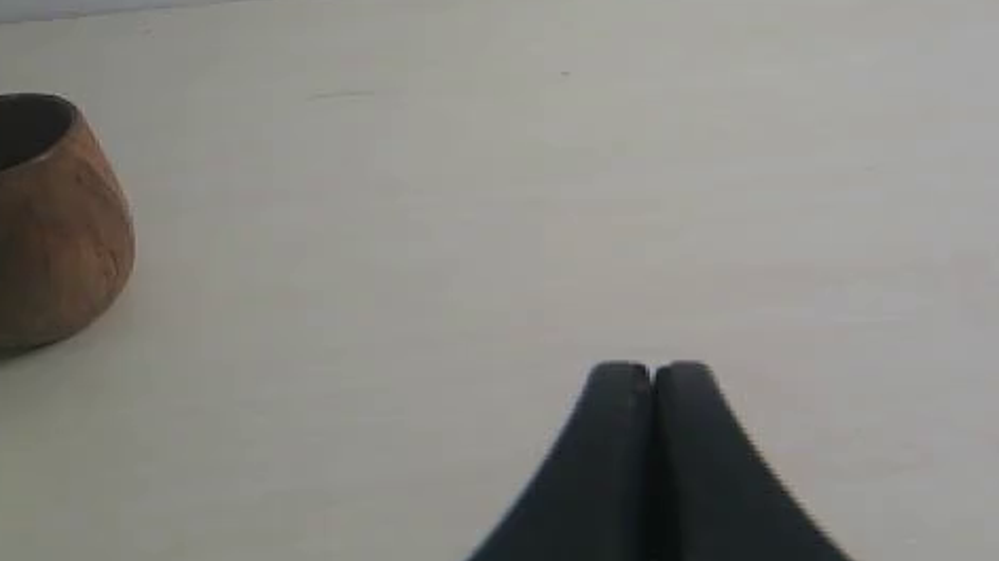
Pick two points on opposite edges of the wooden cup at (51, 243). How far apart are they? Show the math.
Actual span: about 9.2 cm
Edges: (51, 94), (51, 344)
Span in pixels = 344 - 94 = 250 px
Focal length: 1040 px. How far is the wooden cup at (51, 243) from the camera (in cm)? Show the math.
Depth = focal length * actual span / span in pixels = 1040 * 9.2 / 250 = 38.3 cm
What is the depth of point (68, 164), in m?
0.36
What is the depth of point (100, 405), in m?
0.35
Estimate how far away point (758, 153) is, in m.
0.48
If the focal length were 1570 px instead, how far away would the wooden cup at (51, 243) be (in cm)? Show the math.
Depth = focal length * actual span / span in pixels = 1570 * 9.2 / 250 = 57.8 cm
